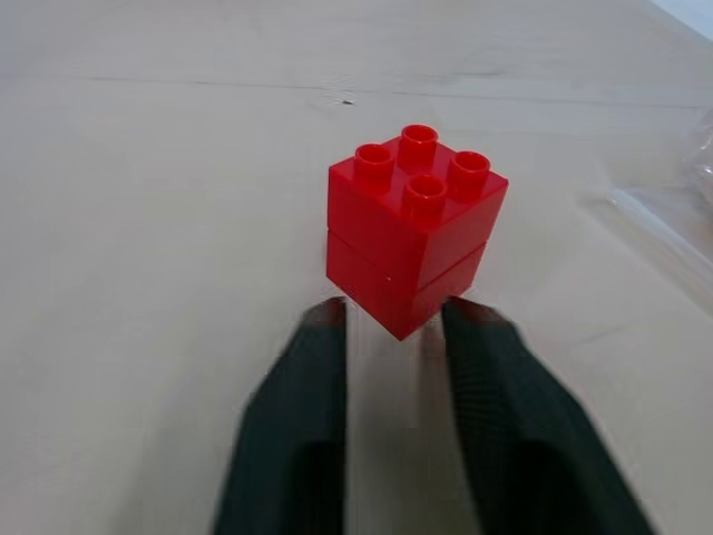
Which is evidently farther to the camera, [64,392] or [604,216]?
[604,216]

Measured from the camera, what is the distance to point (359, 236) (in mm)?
94

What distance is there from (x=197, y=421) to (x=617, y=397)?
0.295 feet

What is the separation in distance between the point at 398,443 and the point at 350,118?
13.4 cm

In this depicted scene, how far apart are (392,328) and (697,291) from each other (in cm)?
9.1

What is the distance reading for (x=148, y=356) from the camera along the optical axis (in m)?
0.10

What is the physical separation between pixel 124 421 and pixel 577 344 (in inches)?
4.03

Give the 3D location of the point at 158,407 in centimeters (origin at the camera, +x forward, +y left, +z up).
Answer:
(8.9, 3.9, -2.9)

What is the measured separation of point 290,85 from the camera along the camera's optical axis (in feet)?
0.64

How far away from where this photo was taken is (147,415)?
3.44 inches

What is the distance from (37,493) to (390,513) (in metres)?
0.06

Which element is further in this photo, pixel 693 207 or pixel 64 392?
pixel 693 207

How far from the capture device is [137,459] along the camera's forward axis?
0.268 ft

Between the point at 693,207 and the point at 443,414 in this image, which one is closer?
the point at 443,414

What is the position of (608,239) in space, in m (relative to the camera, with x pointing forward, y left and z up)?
(0.133, -0.079, 0.009)

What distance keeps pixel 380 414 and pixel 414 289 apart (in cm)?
2.7

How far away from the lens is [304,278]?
115 millimetres

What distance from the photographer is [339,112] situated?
181mm

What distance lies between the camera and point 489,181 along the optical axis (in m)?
0.09

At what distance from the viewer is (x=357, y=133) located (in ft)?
0.56

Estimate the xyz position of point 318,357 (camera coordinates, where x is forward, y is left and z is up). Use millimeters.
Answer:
(74, 5, -15)
